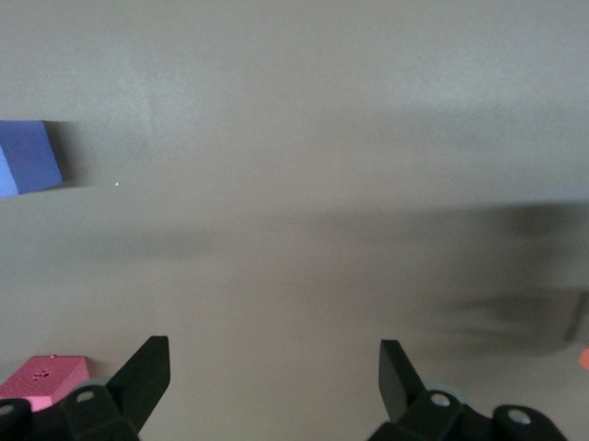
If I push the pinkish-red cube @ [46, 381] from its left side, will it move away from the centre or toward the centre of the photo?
toward the centre
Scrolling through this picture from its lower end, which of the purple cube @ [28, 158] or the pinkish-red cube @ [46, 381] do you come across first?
the pinkish-red cube
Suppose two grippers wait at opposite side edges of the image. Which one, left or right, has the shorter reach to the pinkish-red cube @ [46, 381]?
left
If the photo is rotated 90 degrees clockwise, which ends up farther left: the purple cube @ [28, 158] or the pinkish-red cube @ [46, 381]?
the pinkish-red cube
